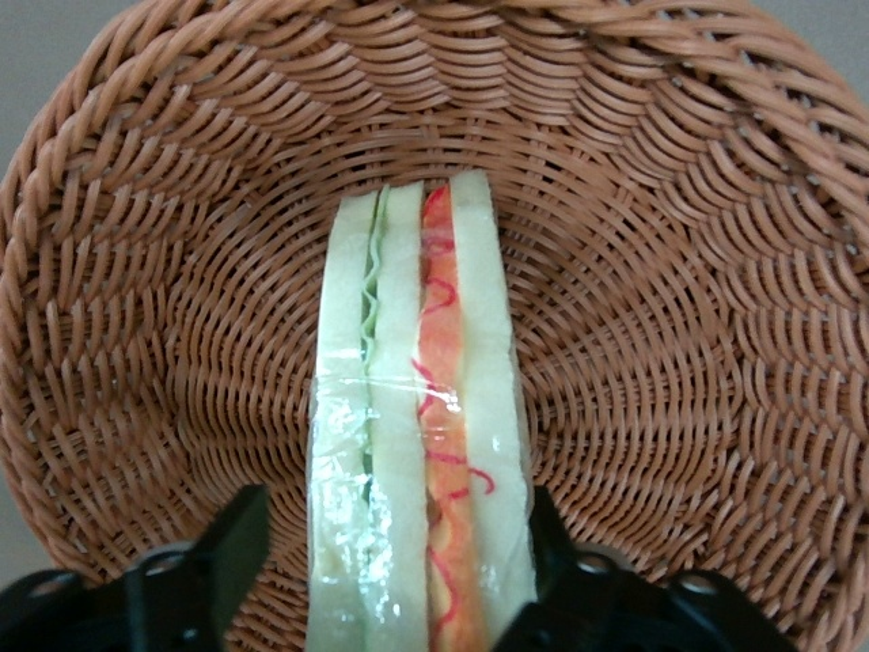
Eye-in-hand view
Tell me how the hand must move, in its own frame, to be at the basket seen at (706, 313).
4.1in to the right, 2.2in up and 1.0in forward

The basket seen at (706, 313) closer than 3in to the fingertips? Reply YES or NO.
NO

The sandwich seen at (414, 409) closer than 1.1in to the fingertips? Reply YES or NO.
NO

